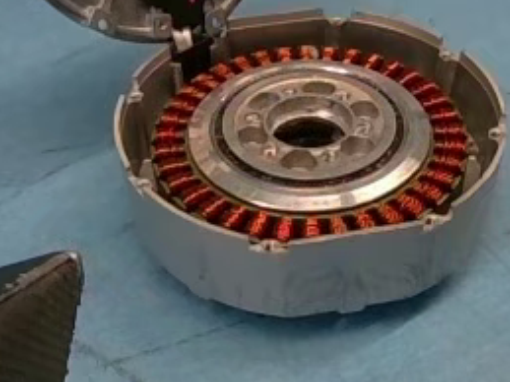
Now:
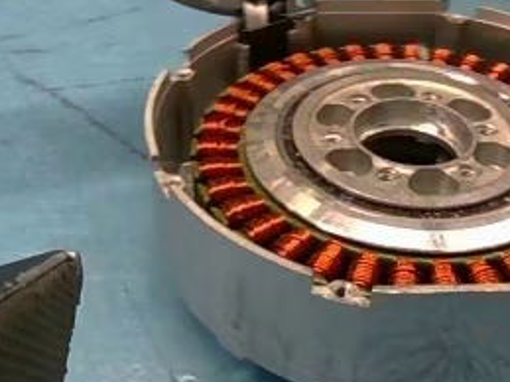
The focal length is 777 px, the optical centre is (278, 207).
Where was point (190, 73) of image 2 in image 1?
moved
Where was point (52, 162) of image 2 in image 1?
out of view
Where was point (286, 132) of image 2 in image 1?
moved
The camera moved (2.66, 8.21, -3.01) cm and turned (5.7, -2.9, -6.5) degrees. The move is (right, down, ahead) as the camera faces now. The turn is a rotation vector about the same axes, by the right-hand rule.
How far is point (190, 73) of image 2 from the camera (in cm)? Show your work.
Same point in image 1: it moved, so can't triangulate
Depth by eye ≈ 15.0 cm
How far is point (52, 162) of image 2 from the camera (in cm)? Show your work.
Same point in image 1: out of view, so can't triangulate
Depth by eye ≈ 18.0 cm
